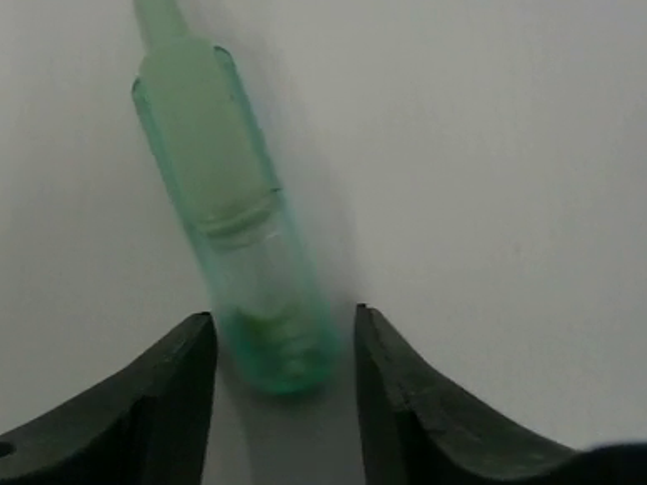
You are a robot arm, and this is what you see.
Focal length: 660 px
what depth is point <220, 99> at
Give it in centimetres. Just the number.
14.8
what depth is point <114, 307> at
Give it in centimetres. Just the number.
14.9
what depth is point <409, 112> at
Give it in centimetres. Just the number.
15.8
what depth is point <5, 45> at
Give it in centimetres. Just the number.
16.6
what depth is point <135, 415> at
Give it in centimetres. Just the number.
8.7
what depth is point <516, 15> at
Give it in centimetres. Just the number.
16.2
